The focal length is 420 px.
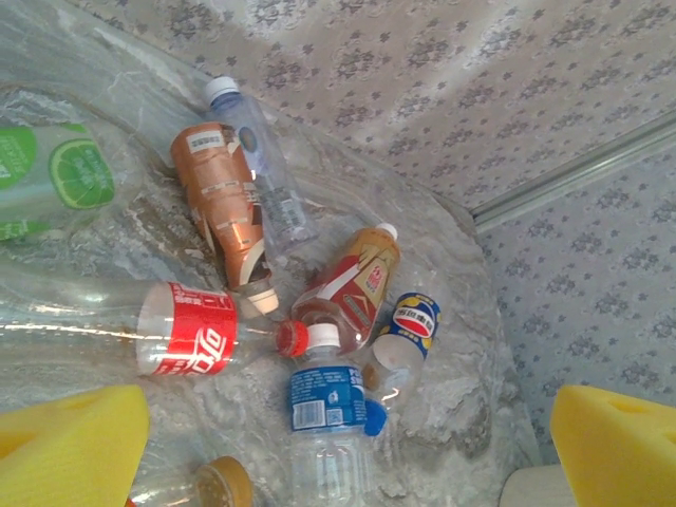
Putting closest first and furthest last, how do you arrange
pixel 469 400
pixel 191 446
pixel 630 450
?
pixel 630 450 → pixel 191 446 → pixel 469 400

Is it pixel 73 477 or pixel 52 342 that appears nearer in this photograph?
pixel 73 477

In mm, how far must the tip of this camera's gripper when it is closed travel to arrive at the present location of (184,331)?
196

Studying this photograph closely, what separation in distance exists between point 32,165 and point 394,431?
0.398 m

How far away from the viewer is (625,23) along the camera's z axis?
0.488 m

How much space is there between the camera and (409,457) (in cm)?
44.7

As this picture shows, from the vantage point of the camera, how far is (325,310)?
14.52 inches

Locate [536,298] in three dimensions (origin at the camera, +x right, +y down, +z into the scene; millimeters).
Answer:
(366, 84, 783)

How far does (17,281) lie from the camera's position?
253 millimetres

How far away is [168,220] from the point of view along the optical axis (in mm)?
350

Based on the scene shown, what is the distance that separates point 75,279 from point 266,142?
0.204 m

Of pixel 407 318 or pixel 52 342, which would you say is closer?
pixel 52 342

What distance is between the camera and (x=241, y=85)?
49.3cm

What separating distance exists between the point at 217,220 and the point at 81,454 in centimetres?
27.7

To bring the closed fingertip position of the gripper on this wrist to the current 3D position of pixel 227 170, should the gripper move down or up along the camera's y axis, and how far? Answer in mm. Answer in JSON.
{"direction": "up", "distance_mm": 103}

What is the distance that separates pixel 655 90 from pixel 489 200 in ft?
1.044

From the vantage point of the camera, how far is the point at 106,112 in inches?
13.61

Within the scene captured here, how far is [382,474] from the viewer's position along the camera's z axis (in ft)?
1.351

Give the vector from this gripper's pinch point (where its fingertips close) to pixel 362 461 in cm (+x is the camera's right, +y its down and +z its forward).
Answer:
(1.5, 13.7, 25.1)

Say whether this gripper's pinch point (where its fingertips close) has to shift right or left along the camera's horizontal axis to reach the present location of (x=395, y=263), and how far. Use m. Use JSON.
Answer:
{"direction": "right", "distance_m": 0.057}

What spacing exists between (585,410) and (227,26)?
46.4 cm

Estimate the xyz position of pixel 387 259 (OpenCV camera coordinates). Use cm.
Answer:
(4.7, 0.6, 44.2)

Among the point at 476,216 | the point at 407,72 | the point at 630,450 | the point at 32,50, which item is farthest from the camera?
the point at 476,216

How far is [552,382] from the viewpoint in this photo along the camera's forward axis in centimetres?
73.4

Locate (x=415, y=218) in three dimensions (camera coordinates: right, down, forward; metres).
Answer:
(0.115, -0.057, 0.661)

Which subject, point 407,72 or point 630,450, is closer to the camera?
point 630,450

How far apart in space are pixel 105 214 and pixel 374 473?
33.7cm
